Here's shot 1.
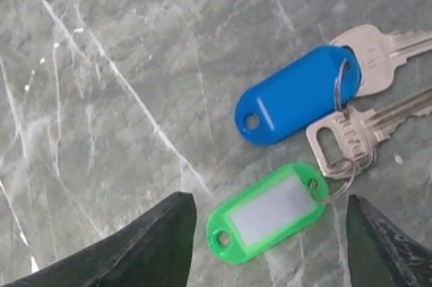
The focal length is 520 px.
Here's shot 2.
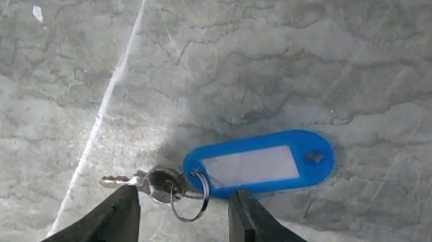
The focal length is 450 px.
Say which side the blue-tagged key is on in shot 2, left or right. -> right
